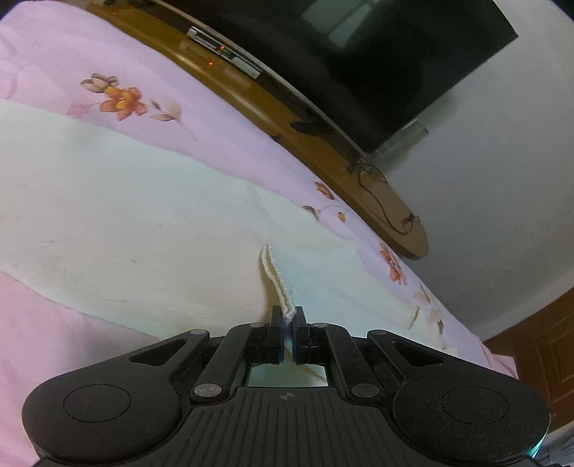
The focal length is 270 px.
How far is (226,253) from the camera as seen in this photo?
0.16 metres

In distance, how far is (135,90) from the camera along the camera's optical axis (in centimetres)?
17.1

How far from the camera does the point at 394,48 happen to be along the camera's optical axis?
1.655ft

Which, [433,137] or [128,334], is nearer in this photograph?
[128,334]

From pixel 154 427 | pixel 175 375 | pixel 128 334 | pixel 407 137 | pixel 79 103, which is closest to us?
pixel 154 427

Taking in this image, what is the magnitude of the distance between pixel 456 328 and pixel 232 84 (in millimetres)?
746

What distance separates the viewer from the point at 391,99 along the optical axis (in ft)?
1.98

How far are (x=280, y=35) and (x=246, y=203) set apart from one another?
0.62 meters

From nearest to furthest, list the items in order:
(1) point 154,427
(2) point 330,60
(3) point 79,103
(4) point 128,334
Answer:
(1) point 154,427 < (4) point 128,334 < (3) point 79,103 < (2) point 330,60

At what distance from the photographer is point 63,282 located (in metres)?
0.08

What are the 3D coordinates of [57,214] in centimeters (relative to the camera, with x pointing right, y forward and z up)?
(-10.7, 9.0, 1.6)

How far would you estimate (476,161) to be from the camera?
0.86 meters

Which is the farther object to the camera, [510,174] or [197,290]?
[510,174]

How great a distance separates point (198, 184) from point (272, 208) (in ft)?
0.22

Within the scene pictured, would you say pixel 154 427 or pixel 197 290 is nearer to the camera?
pixel 154 427

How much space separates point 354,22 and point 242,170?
1.995ft

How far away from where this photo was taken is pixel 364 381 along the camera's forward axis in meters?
0.06

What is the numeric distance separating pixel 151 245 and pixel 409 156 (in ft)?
3.38

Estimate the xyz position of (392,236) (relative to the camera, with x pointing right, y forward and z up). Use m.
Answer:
(0.292, 0.702, 0.033)

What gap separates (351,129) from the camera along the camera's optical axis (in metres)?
0.69

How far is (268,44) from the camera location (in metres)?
0.55

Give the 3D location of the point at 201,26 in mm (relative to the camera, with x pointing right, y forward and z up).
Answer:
(-236, 520, 615)

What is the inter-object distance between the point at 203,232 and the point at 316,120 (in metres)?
0.67
